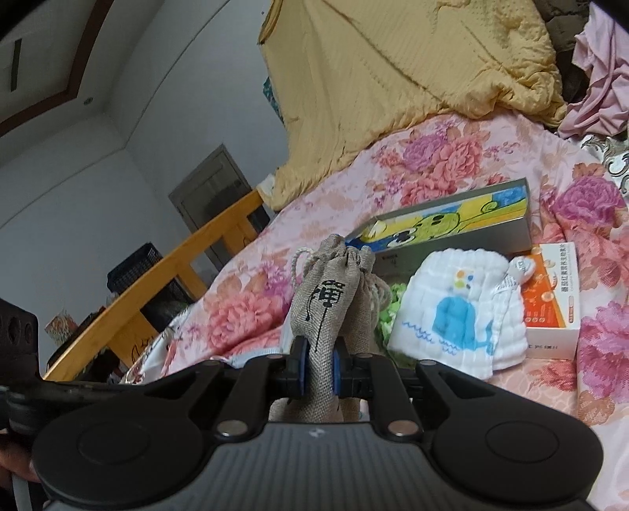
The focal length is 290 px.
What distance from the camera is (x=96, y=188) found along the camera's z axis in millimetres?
1936

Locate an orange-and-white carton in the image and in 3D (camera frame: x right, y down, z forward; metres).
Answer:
(552, 299), at (0.213, 0.024, 0.201)

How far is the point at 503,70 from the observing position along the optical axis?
20.71 inches

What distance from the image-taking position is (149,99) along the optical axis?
1696mm

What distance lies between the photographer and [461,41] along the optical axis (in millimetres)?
638

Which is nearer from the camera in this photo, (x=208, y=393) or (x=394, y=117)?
(x=208, y=393)

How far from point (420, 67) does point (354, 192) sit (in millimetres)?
501

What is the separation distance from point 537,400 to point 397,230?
0.46m

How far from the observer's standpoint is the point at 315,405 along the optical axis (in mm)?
109

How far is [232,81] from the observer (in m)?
1.37

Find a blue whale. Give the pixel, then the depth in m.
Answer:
[460, 311], 0.234 m

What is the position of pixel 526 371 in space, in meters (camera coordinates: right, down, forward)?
(0.187, 0.089, 0.201)

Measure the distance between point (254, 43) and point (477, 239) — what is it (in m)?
1.57

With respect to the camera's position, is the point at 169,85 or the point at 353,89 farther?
the point at 169,85

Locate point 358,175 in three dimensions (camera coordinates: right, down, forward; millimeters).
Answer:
(116, -282, 809)

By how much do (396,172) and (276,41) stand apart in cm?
102.6

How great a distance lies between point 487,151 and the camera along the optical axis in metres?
0.57

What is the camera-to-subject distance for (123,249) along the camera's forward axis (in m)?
2.08

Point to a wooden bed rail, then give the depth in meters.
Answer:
[145,284], 0.626 meters

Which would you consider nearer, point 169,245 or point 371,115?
point 371,115
